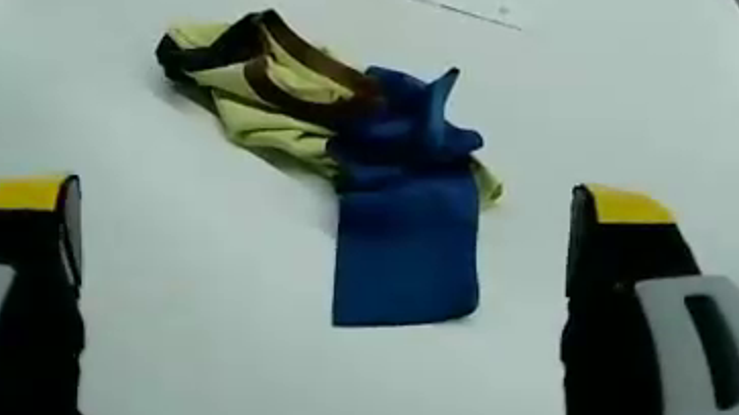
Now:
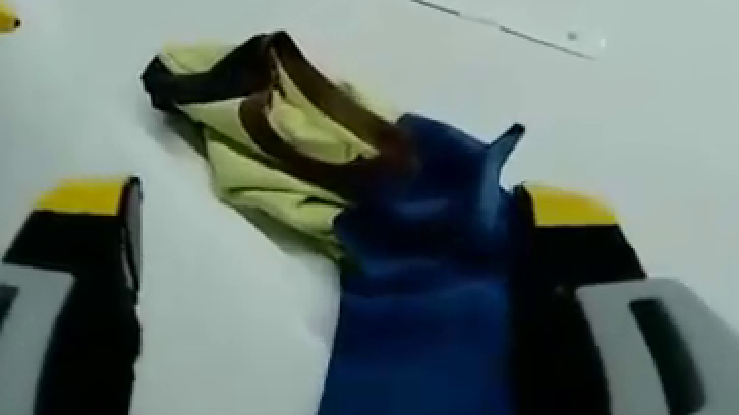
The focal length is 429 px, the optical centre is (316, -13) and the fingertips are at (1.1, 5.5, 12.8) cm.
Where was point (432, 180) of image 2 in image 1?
[395, 112]
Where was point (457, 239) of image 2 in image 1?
[417, 152]
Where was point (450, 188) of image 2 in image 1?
[409, 116]
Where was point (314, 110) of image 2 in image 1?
[302, 68]
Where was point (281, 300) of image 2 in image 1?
[292, 209]
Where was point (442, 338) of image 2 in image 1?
[416, 225]
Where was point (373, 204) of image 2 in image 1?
[354, 131]
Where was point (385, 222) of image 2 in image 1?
[365, 143]
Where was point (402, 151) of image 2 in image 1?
[371, 93]
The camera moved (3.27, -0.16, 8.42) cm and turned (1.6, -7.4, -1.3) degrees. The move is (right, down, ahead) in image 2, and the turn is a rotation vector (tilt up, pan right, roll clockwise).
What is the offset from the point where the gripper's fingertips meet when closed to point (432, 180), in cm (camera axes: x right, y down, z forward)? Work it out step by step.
In image 1: (395, 112)
Lens distortion: too large to triangulate
Depth by eye ≈ 20.4 cm
Right of the camera ≈ 6.1 cm
Down from the camera ≈ 10.2 cm
Offset = (right, down, depth) − fingertips = (6.1, 10.2, 20.4) − (1.1, 5.5, 12.8) = (5.0, 4.7, 7.6) cm
Is that point where the fingertips would close? no
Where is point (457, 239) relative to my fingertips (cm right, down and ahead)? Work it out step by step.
In image 1: (417, 152)
Lens distortion: too large to triangulate
Depth by eye ≈ 18.2 cm
Right of the camera ≈ 7.1 cm
Down from the camera ≈ 12.8 cm
Offset = (right, down, depth) − fingertips = (7.1, 12.8, 18.2) − (1.1, 5.5, 12.8) = (6.0, 7.3, 5.4) cm
Is that point where the fingertips would close? no
